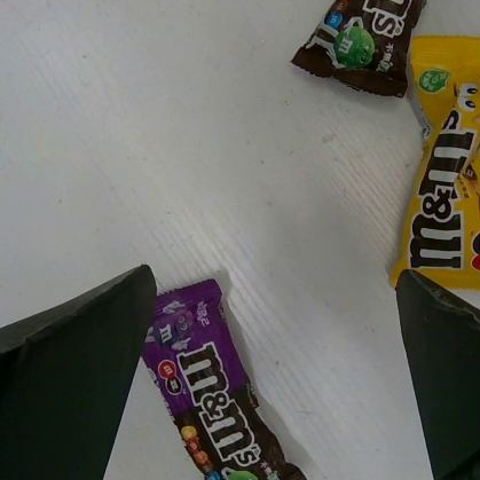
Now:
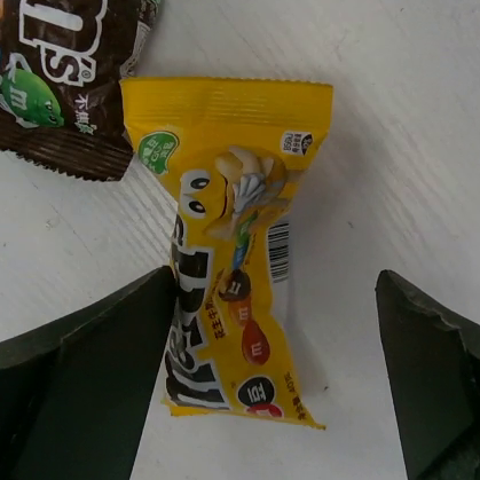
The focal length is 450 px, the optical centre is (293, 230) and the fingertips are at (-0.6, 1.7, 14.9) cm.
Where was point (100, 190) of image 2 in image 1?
[365, 119]
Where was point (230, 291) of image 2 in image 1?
[468, 173]
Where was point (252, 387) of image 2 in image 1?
out of view
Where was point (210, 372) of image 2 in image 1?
[458, 222]
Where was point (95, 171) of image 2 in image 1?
[387, 91]
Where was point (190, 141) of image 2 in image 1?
[460, 71]
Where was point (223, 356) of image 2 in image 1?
[468, 211]
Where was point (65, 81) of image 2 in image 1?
[384, 33]
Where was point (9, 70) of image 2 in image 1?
[346, 27]
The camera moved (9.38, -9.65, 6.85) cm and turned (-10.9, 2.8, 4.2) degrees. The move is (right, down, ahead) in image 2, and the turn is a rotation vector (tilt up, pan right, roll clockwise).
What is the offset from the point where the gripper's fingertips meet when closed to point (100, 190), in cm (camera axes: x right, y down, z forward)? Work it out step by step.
In image 1: (365, 119)
Lens distortion: small
Without the rotation = (365, 119) rotated by (10.9, -2.8, -4.2) degrees = (335, 19)
Shift in x = 335 - 100 = 235 px
Pixels from centre = 335 - 293 = 42 px
Depth = (focal length * move right - pixels from centre * move ahead) / shift = (450 * 9.38 - 42 * 6.85) / 235 = (4221 - 287.7) / 235 = 3933.3 / 235 = 16.7 cm
Right of the camera = (x - centre x) * depth / focal length = (100 - 293) * 16.7 / 450 = -7.2 cm
Down from the camera = (y - centre y) * depth / focal length = (190 - 230) * 16.7 / 450 = -1.5 cm
Offset = (right, down, depth) - fingertips = (-7.2, -1.5, 16.7) - (-0.6, 1.7, 14.9) = (-6.6, -3.2, 1.8) cm
Would the fingertips close on that exact spot? no
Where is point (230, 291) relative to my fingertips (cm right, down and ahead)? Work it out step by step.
In image 1: (468, 173)
Lens distortion: small
Without the rotation = (468, 173) rotated by (10.9, -2.8, -4.2) degrees = (443, 72)
Shift in y = 72 - 291 = -219 px
Pixels from centre = 72 - 230 = -158 px
Depth = (focal length * move down - pixels from centre * move ahead) / shift = (450 * (-9.65) - (-158) * 6.85) / (-219) = (-4342.5 - (-1082.3)) / (-219) = -3260.2 / (-219) = 14.9 cm
Right of the camera = (x - centre x) * depth / focal length = (230 - 293) * 14.9 / 450 = -2.1 cm
Down from the camera = (y - centre y) * depth / focal length = (291 - 230) * 14.9 / 450 = 2.0 cm
Offset = (right, down, depth) - fingertips = (-2.1, 2.0, 14.9) - (-0.6, 1.7, 14.9) = (-1.5, 0.3, 0.0) cm
Would the fingertips close on that exact spot? yes
